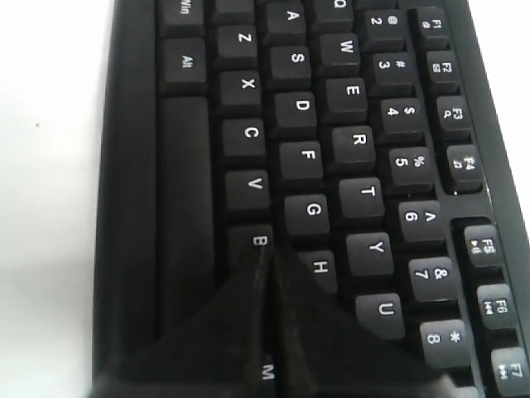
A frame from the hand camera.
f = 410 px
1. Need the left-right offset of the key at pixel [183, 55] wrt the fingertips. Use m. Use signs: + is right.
-0.031
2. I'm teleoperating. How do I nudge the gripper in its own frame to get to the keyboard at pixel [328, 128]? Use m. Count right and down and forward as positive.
(0.022, -0.041, 0.042)
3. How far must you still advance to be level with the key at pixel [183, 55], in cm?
5.6
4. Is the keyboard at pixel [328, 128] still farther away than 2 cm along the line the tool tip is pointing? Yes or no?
Yes
